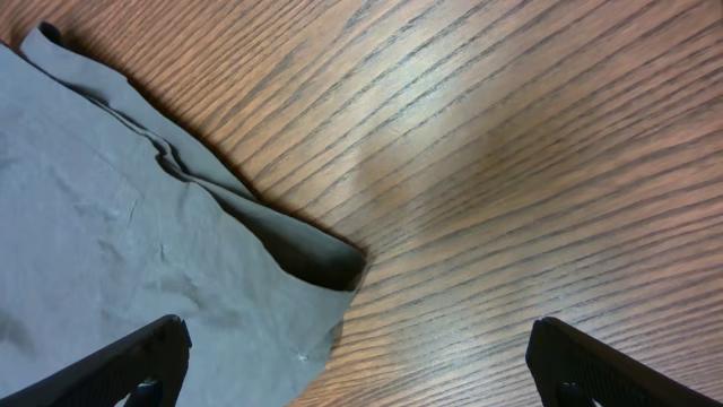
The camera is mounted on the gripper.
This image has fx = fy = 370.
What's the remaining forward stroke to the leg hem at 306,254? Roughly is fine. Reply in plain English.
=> To be level with the leg hem at 306,254, the gripper must still advance 0.11 m.
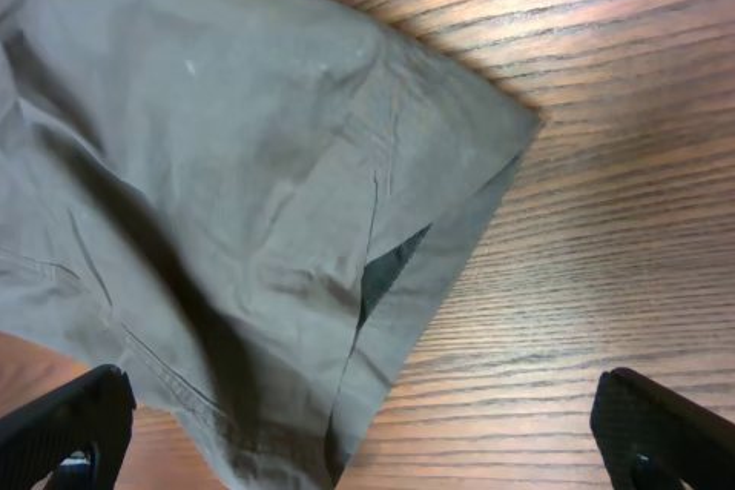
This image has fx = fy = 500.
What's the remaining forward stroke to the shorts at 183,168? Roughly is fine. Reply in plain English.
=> To be level with the shorts at 183,168, the gripper must still advance 0.17 m.
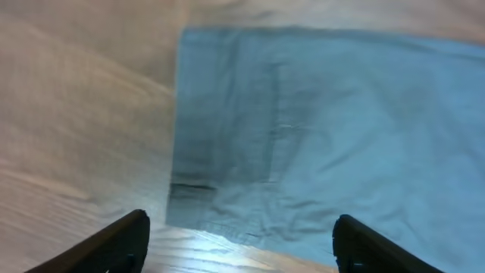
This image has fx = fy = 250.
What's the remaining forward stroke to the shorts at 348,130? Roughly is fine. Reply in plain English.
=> To be level with the shorts at 348,130, the gripper must still advance 0.19 m.
